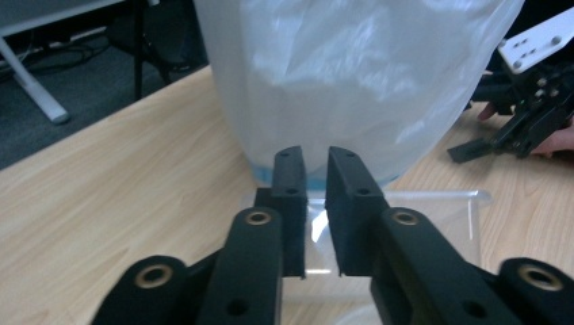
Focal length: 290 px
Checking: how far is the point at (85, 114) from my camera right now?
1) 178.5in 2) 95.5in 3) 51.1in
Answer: 3
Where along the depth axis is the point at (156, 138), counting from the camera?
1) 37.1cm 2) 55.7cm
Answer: 1
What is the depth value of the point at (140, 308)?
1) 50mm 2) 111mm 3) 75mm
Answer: 1
